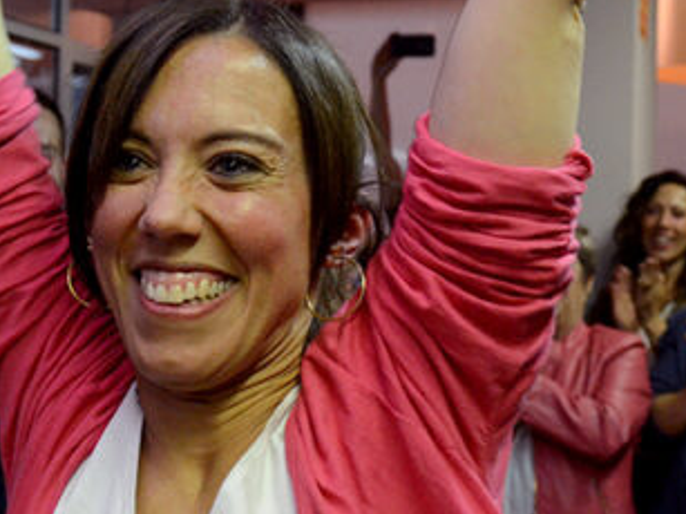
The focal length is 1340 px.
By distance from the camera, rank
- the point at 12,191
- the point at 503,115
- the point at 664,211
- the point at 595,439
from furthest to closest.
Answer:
the point at 664,211 > the point at 595,439 > the point at 12,191 > the point at 503,115

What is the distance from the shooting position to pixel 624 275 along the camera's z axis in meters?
4.01

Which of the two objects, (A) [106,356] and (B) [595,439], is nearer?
(A) [106,356]

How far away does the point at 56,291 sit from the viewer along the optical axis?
1080 millimetres

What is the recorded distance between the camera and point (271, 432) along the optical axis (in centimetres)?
98

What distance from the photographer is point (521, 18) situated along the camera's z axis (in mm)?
870

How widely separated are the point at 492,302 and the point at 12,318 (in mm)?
407

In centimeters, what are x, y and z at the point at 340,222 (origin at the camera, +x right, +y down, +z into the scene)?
(0, -3, 100)

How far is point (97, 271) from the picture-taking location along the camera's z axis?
101 cm

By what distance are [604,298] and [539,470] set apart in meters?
1.25

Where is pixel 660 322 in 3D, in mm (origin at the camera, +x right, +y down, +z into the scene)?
(905, 188, 3790)

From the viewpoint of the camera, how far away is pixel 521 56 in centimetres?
87

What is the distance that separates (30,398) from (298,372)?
220 mm

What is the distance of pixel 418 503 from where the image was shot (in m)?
0.91

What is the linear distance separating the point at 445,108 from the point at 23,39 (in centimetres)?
345

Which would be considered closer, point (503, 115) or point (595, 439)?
point (503, 115)

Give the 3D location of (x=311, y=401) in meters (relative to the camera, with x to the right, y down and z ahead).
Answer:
(-0.02, 0.10, 0.96)

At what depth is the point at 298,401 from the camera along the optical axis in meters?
0.98

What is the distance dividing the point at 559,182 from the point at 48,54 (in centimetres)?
366

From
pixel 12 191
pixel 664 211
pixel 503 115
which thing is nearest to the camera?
pixel 503 115

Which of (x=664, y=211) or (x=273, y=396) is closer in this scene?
(x=273, y=396)

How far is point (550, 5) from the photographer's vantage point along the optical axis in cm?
87

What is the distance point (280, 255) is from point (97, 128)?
16cm
